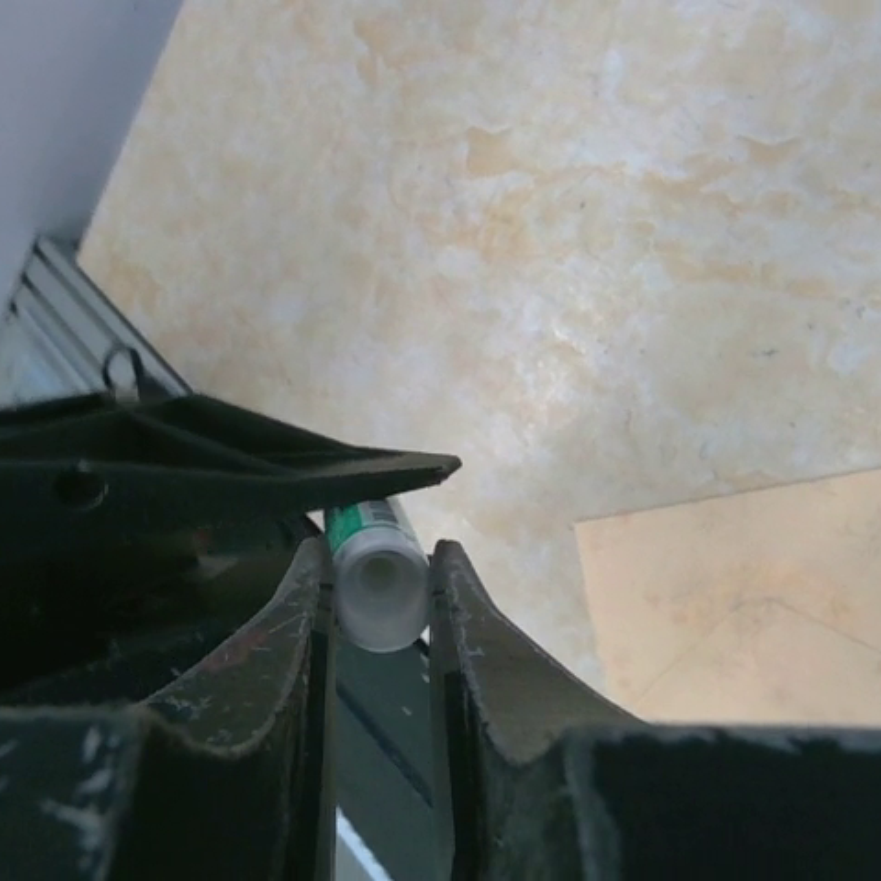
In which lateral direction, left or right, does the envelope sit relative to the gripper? right
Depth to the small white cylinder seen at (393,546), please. around 14.2 cm
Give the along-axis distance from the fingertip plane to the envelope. around 9.0 cm
